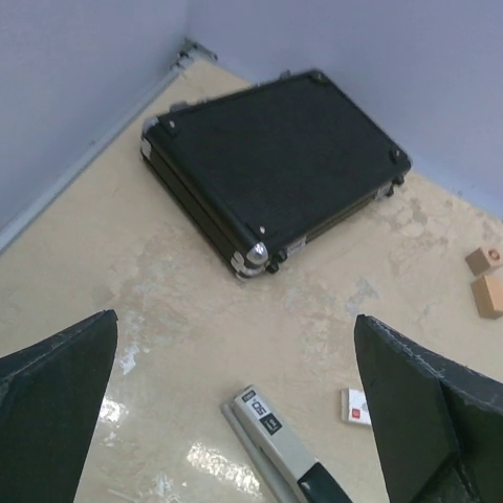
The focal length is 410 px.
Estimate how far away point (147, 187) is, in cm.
46.8
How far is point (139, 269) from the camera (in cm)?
41.3
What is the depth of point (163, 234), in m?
0.443
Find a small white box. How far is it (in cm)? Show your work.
Position in the image: (354, 406)
Edge pixels: (356, 390), (356, 423)
Apparent size = 423 - 390 = 33 px
Real size ≈ 3.1 cm
Distance = focal length × real size / apparent size = 410 × 3.1 / 33 = 38.5 cm
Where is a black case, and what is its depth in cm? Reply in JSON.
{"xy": [274, 161], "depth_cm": 46.1}
